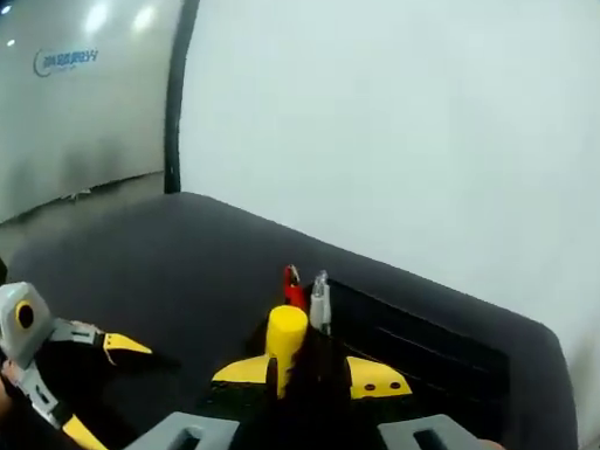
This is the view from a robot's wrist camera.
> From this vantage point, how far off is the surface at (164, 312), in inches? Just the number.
12.1
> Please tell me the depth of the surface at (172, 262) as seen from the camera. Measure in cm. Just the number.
43.0
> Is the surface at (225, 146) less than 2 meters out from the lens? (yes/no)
Yes
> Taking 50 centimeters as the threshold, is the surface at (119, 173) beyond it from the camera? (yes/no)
Yes
